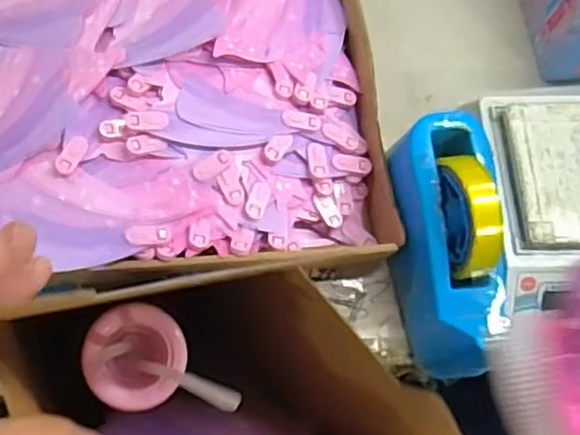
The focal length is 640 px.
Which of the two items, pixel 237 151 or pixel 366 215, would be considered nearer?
pixel 237 151

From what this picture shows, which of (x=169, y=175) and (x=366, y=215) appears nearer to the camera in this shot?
(x=169, y=175)

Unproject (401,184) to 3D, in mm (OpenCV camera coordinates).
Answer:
(90, -28, 552)

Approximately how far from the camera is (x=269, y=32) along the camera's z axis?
1.928 feet

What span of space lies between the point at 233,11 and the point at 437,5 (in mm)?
231

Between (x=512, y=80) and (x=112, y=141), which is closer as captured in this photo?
(x=112, y=141)

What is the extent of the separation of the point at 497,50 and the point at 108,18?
1.272 ft

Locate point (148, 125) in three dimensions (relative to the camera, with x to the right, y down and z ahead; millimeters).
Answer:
(-122, -78, 533)

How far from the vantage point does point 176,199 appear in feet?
1.721

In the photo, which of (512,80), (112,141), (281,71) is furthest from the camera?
(512,80)

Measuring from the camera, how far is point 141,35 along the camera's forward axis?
555mm

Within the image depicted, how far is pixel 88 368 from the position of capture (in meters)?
0.223

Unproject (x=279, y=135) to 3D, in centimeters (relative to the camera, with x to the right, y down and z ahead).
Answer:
(-1.1, -7.3, 56.8)

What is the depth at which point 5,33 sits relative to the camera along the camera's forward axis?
56.8 cm

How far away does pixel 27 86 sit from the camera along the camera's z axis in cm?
54.2

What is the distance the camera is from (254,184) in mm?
552

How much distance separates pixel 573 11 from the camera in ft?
2.011

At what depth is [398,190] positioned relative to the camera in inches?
21.86

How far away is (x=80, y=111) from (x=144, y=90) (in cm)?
5.9

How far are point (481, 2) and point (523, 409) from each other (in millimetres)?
616

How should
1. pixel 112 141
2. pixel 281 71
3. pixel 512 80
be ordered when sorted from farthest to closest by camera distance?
1. pixel 512 80
2. pixel 281 71
3. pixel 112 141

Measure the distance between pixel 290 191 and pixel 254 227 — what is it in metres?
0.048

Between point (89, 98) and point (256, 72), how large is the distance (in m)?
0.152
